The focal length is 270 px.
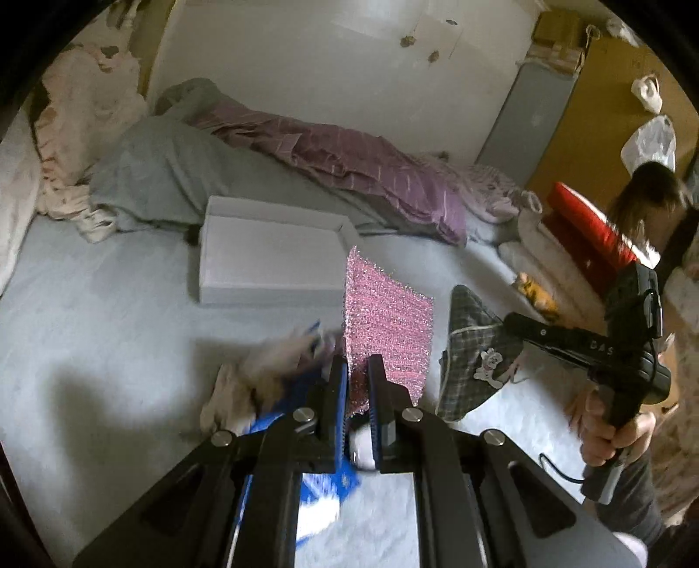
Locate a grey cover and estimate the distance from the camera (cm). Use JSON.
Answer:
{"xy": [166, 175], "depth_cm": 31.8}

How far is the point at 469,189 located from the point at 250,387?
1.07m

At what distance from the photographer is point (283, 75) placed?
84.0 centimetres

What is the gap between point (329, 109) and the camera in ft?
3.38

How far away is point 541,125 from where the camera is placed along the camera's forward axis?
3.316ft

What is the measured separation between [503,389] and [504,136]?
1.59m

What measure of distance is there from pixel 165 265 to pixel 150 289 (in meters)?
0.05

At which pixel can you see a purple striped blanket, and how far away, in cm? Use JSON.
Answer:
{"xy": [349, 161], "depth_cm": 51.5}

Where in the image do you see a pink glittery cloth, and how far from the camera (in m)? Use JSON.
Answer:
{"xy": [388, 319], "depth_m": 0.149}

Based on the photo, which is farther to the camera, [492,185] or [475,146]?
[475,146]

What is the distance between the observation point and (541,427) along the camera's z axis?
336 millimetres

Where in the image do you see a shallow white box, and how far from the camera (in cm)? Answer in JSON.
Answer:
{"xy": [271, 257], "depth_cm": 39.7}

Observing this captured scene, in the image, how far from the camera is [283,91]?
89.4 centimetres

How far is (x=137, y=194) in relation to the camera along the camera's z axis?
0.994 ft

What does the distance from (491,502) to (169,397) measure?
0.27m

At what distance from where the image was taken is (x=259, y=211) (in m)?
0.43

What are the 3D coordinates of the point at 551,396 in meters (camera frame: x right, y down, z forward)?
(0.394, 0.210, 0.403)

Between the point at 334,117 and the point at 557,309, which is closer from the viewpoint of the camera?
the point at 557,309

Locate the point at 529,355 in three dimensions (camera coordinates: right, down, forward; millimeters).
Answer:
(377, 135, 482)

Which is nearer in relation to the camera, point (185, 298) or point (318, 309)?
point (185, 298)

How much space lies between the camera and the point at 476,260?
0.76 metres
